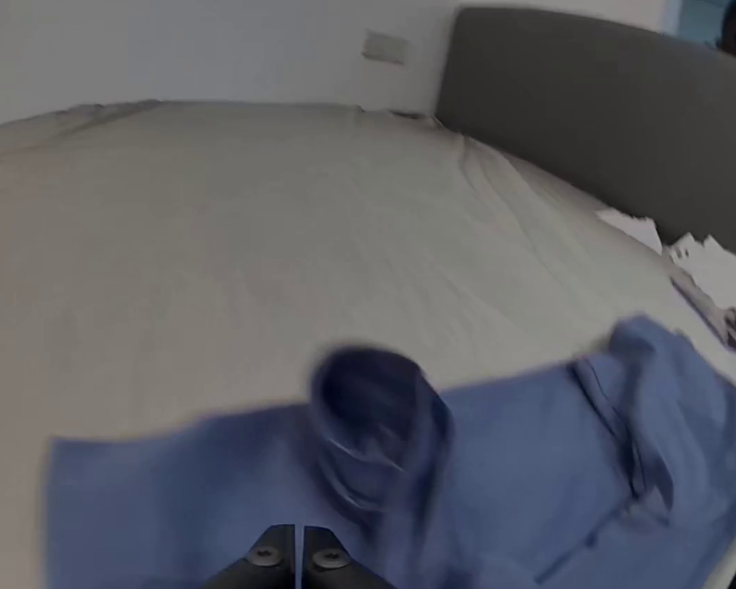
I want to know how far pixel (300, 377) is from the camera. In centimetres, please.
I'd estimate 20.6 centimetres.
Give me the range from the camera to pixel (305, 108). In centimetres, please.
Looks like 109.6 centimetres.
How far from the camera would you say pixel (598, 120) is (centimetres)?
It's 86.6 centimetres away.
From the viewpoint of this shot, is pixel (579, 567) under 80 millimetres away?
No.
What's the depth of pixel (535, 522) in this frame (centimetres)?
The camera is 16.2 centimetres from pixel (535, 522).
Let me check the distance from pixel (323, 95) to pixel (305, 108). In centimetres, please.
~29.5 centimetres
